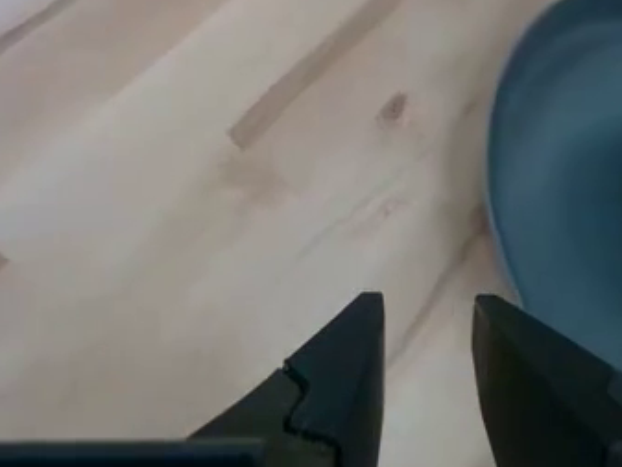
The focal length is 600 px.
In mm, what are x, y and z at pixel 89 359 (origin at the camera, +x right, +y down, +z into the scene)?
(-84, 48, 240)

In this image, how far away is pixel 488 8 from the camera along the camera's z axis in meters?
0.314

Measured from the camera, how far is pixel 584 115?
1.005 ft

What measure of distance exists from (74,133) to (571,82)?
24.7cm

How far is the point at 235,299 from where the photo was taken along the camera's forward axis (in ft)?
0.834

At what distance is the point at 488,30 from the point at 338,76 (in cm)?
9.1

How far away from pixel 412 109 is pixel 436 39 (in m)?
0.044

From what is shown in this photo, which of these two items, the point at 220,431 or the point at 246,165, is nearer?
the point at 220,431

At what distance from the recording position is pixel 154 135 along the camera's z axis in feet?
0.868

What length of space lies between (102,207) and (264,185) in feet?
0.220

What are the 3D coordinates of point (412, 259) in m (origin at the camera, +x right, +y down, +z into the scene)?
(0.047, 0.012, 0.272)

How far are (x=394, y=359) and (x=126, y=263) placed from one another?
0.118 m

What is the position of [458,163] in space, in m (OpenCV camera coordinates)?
(0.073, -0.035, 0.288)

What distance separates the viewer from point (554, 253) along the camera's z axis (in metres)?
0.283

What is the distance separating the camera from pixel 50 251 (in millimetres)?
246

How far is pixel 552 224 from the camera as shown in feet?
0.942

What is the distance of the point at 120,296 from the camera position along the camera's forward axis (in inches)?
9.71

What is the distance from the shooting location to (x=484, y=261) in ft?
0.913

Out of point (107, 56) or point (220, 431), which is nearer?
point (220, 431)

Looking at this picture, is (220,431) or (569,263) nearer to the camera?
(220,431)
